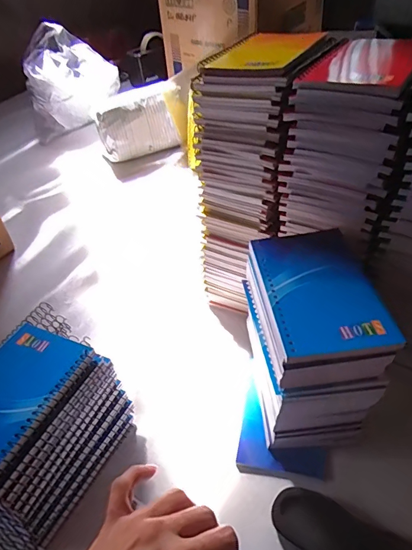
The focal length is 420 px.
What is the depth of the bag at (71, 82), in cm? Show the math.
Edge pixels: (45, 21), (45, 143)
Actual size: about 28.7 cm
Size in pixels = 143 - 21 = 122 px
Distance from the camera = focal length * actual size / size in pixels = 420 * 28.7 / 122 = 98.8 cm
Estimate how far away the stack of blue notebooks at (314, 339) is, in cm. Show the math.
Edge pixels: (289, 236), (321, 478)
Actual size: about 21.9 cm
Size in pixels = sqrt((321 - 289)^2 + (478 - 236)^2) = 244 px
Distance from the camera = focal length * actual size / size in pixels = 420 * 21.9 / 244 = 37.7 cm
